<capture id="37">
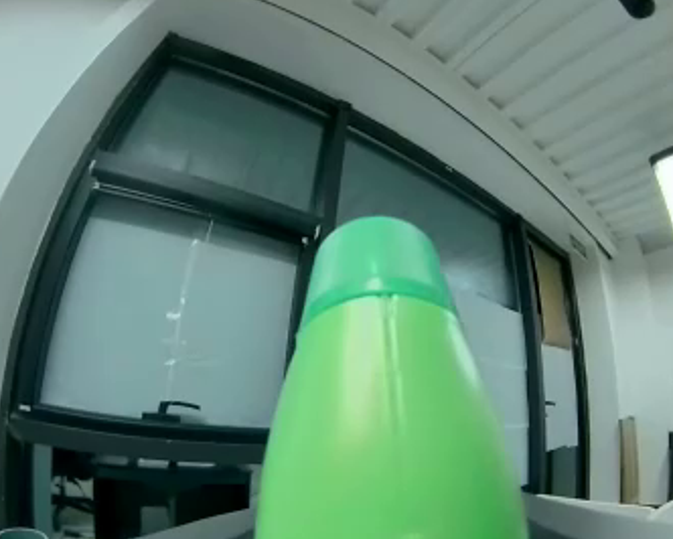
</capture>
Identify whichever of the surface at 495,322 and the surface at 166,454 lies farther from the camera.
The surface at 495,322 is the more distant one.

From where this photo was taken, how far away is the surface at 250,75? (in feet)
4.8 feet or so.

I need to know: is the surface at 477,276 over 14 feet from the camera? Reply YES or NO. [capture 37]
NO.

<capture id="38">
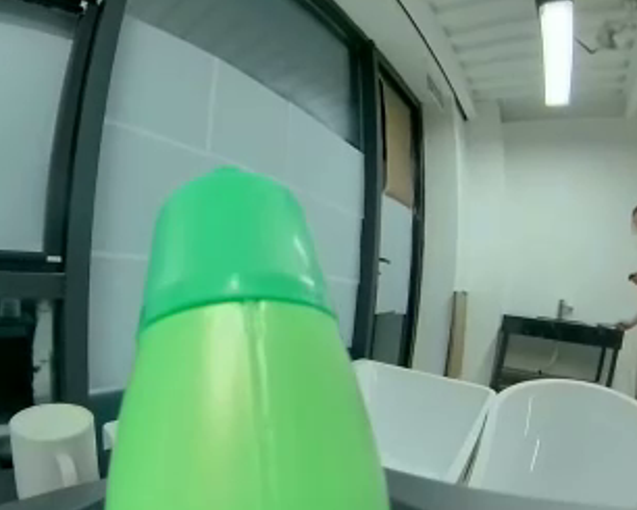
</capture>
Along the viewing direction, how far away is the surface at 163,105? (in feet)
The camera is 3.0 feet from the surface at 163,105.

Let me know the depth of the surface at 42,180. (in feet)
About 1.9 feet.

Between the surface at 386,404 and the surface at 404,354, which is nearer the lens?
The surface at 386,404 is closer.

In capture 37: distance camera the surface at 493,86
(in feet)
About 5.4 feet.

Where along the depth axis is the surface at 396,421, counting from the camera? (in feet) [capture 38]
I'd estimate 5.0 feet.

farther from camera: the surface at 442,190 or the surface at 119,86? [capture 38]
The surface at 442,190 lies farther out.

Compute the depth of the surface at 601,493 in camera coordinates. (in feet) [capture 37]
Estimated at 5.0 feet.

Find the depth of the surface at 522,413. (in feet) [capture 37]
5.3 feet or so.

